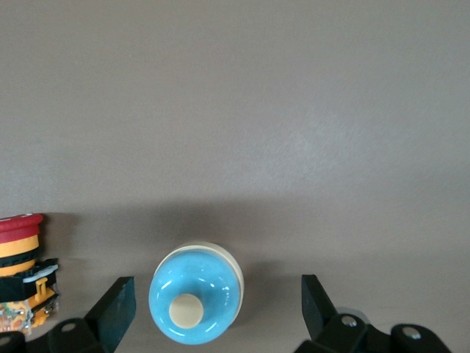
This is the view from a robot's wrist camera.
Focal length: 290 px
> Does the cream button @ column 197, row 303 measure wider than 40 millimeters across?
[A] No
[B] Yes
[A]
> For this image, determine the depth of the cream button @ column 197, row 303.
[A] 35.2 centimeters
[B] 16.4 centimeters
[B]
